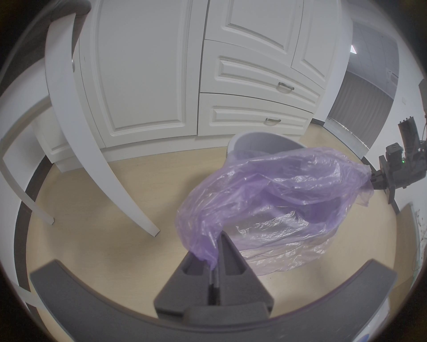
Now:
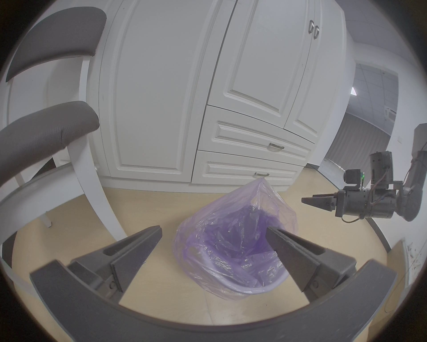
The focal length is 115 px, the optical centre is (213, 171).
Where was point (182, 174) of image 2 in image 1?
[186, 126]
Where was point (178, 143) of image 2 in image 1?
[176, 88]
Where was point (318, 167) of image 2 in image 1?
[323, 123]
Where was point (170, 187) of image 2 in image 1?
[174, 145]
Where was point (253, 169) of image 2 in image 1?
[264, 114]
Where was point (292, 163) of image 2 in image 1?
[303, 109]
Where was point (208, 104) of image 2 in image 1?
[206, 38]
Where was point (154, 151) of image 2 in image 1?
[150, 103]
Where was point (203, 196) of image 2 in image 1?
[213, 150]
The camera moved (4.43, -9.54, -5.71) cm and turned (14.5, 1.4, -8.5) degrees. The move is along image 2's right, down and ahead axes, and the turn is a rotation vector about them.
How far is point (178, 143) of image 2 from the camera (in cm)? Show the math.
Same point in image 1: (176, 88)
Lens distortion: too large to triangulate
Depth by eye ≈ 44.0 cm
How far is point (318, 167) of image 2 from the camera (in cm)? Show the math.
Same point in image 1: (323, 123)
Lens distortion: too large to triangulate
Depth by eye ≈ 179.2 cm
